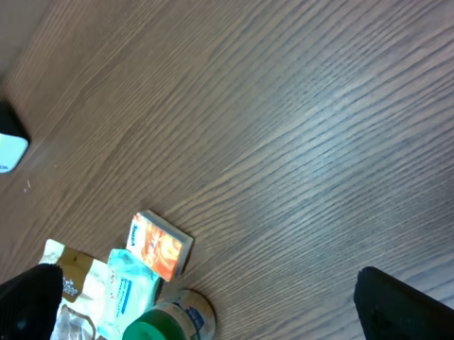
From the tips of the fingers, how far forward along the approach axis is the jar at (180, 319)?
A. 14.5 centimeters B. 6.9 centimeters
A

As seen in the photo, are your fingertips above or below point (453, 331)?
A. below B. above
B

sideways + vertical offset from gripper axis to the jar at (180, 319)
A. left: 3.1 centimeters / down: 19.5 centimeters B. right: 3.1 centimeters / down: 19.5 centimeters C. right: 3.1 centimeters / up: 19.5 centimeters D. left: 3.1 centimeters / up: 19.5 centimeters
A

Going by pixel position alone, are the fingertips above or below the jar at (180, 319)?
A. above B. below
A

